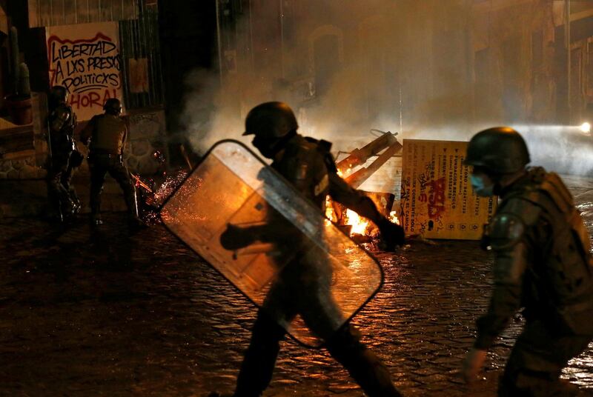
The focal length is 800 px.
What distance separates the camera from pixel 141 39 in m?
15.7

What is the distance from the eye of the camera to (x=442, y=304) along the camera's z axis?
705cm

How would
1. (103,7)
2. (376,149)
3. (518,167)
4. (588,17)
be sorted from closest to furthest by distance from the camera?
(518,167), (376,149), (103,7), (588,17)

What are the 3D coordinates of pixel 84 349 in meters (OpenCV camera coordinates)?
(-1.56, 1.11, 5.83)

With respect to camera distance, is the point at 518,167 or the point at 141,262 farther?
the point at 141,262

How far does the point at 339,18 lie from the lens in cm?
2056

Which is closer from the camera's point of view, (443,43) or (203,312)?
(203,312)

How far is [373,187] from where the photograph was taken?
11.7 m

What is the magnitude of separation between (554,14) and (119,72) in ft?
46.9

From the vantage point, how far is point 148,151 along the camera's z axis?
15930 mm

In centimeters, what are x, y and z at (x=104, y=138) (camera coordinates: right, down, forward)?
(-262, -82, 1086)

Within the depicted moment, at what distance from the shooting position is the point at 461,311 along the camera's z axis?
22.4 ft

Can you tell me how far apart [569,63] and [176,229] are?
2245cm

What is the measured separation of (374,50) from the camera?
845 inches

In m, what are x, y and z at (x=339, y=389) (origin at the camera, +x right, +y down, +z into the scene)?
(0.27, 1.20, 5.02)

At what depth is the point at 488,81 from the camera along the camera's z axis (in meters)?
22.6

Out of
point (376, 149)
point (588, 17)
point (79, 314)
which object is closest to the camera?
point (79, 314)

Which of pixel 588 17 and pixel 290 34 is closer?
pixel 290 34

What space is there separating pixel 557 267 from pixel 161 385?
109 inches

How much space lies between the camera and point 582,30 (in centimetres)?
2500

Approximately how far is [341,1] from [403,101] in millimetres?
3411

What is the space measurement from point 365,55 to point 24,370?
17.1m

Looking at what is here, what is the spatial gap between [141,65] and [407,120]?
891 cm
